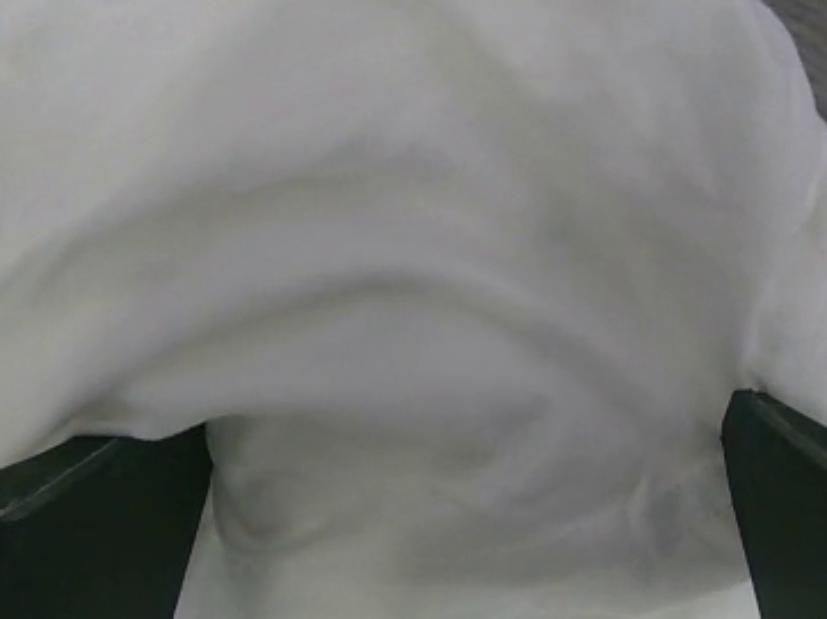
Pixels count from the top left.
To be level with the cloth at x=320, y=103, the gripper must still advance 2.4 cm.
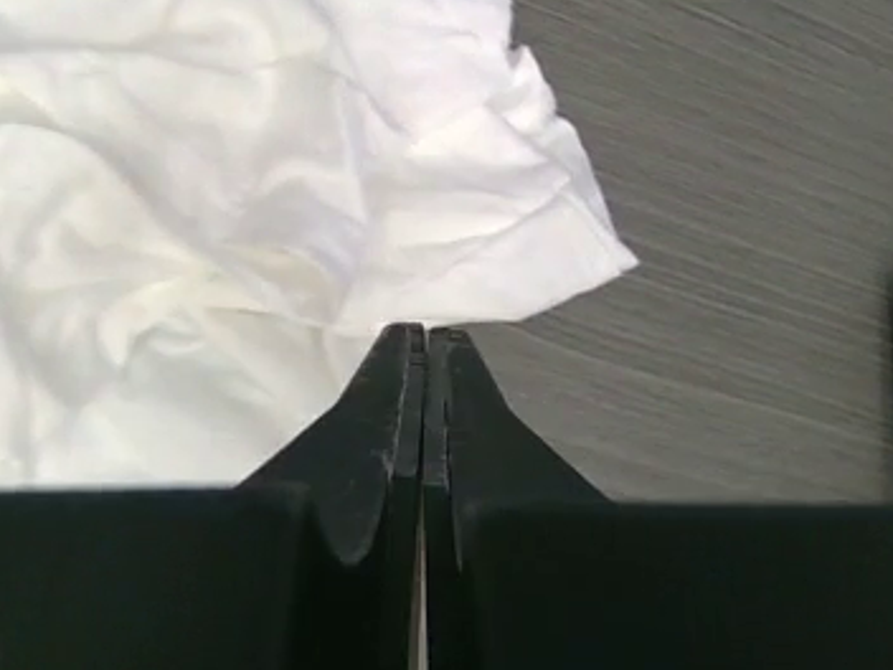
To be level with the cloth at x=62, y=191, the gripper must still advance 11.3 cm.
